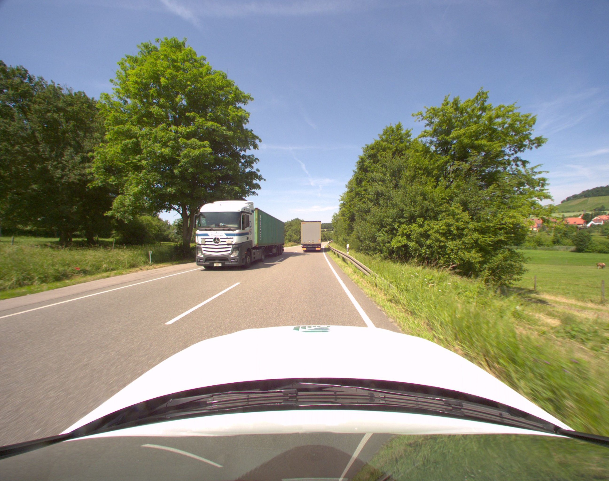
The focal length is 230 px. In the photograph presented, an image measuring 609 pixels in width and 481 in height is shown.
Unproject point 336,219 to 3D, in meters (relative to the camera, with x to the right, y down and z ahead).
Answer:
(8.24, -5.69, 66.87)

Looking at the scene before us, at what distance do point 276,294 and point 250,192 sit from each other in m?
17.2

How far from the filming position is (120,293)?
6.94 meters

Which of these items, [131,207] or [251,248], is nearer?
[251,248]

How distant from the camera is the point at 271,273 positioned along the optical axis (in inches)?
418

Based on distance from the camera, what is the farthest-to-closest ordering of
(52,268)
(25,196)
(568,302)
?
(25,196), (568,302), (52,268)

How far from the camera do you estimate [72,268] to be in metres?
12.5

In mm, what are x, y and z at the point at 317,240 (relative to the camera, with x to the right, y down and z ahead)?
(1024, 188, 27845)

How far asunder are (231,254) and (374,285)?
8629 millimetres

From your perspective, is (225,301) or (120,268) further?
(120,268)

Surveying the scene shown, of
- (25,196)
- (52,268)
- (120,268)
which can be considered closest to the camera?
(52,268)

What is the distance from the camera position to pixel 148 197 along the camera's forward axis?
1644cm

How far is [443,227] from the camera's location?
34.5 feet

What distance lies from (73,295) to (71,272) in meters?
7.84

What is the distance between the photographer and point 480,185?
1282cm

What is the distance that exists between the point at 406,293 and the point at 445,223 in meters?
8.38

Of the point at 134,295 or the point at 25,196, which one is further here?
the point at 25,196

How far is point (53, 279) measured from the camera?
10803 mm

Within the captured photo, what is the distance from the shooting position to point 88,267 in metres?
13.3

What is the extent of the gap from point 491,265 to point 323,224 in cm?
1886

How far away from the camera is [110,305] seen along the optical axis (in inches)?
221

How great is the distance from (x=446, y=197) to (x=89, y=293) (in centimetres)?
1567

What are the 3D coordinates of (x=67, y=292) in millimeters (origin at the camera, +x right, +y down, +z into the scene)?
(-7729, 1670, 7283)
